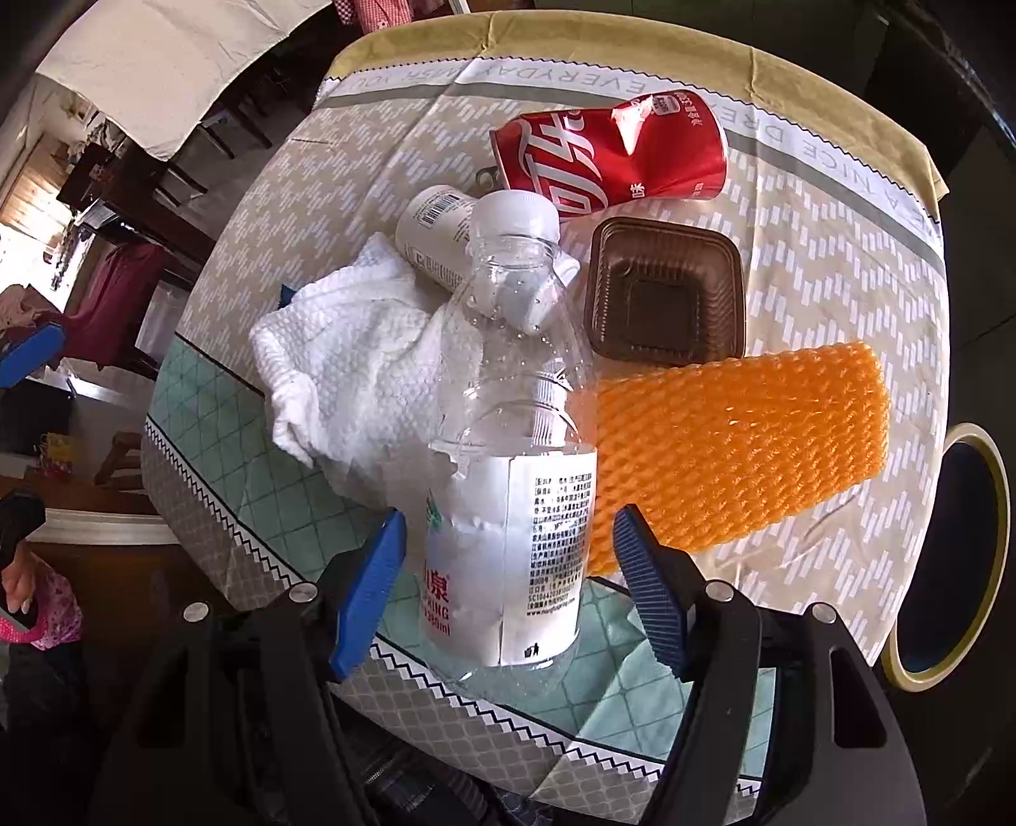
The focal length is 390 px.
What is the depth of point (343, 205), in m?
0.237
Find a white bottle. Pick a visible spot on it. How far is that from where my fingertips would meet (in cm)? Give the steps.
Where the fingertips would meet: pixel (508, 527), depth ≈ 12.9 cm
White bottle: pixel (513, 480), depth ≈ 10.0 cm
Ahead = object depth - fingertip depth = 10.0 - 12.9 = -2.9 cm
Right of the fingertips ≈ 0.1 cm
Down from the fingertips ≈ -2.1 cm
Straight-line distance = sqrt(ahead^2 + right^2 + down^2) = sqrt((-2.9)^2 + 0.1^2 + (-2.1)^2) = 3.6 cm
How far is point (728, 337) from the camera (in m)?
0.146
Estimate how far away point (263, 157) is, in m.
1.487
